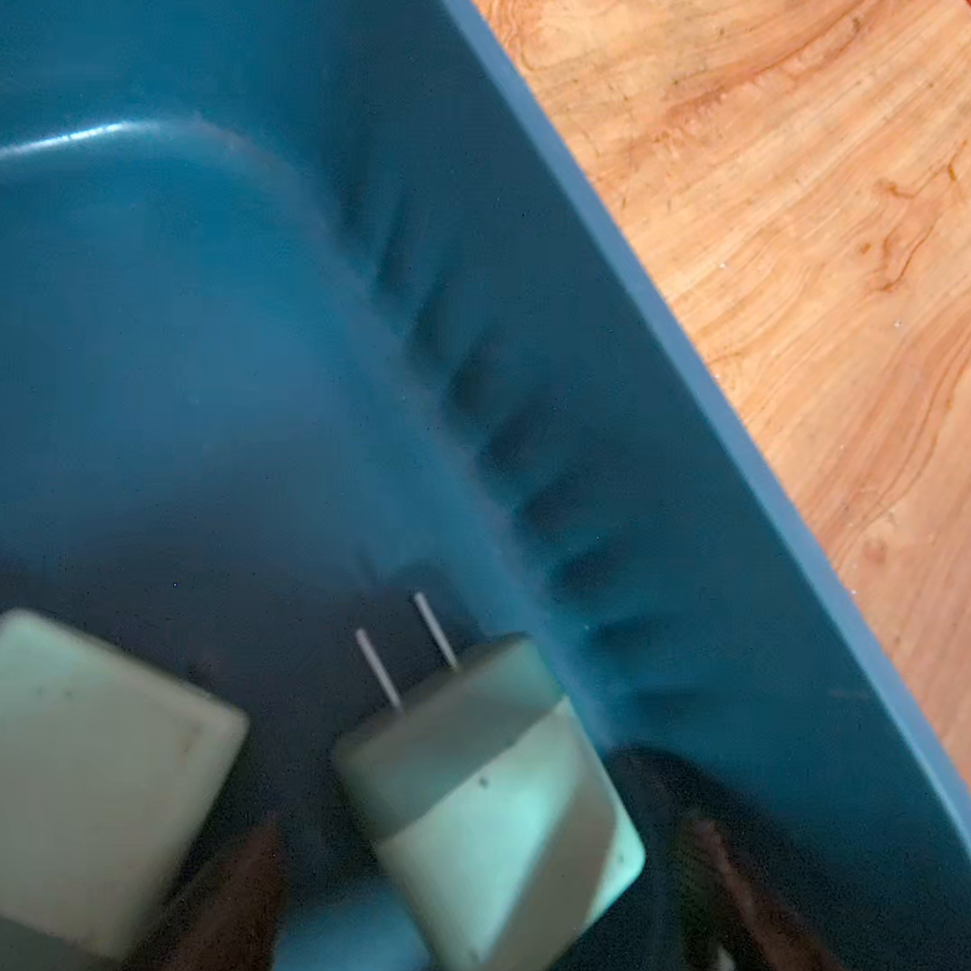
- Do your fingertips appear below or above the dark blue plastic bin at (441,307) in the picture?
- below
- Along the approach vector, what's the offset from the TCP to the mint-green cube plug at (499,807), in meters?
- 0.007 meters
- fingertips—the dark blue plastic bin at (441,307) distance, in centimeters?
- 10.1 centimeters
